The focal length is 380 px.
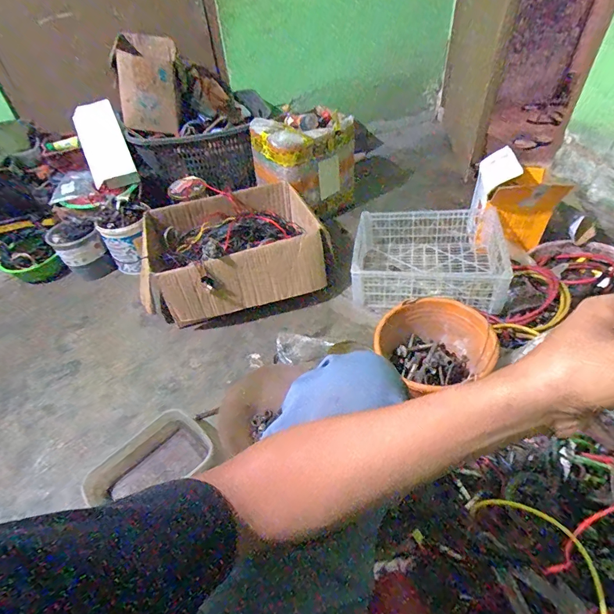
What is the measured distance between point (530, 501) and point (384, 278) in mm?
612

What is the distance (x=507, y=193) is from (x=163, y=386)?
1.110m

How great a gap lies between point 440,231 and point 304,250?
1.514ft

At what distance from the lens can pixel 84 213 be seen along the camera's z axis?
121.3 cm

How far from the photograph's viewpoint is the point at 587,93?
4.083 ft

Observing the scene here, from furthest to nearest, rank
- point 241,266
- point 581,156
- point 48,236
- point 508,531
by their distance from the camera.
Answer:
point 581,156, point 48,236, point 241,266, point 508,531

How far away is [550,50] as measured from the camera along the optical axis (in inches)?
74.24

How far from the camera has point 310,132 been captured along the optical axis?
125.4 cm

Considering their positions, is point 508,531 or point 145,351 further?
point 145,351

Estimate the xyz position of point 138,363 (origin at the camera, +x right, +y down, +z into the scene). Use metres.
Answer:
(-0.469, 0.158, 1.044)

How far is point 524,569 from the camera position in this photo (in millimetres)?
612

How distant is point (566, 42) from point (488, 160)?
1.368 meters

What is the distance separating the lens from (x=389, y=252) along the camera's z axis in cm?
123.9

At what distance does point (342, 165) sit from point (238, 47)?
579 mm

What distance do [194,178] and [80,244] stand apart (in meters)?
0.434

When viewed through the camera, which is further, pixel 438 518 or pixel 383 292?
pixel 383 292

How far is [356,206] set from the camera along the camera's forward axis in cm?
152.8

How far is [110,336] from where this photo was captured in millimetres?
1088

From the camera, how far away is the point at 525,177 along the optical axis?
3.486 ft

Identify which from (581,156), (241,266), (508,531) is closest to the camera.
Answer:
(508,531)

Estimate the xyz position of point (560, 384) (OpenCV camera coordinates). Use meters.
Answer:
(0.159, 0.049, 0.236)

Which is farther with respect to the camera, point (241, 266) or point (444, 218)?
point (444, 218)

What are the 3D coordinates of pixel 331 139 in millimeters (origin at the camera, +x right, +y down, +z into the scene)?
(80, -558, 1249)
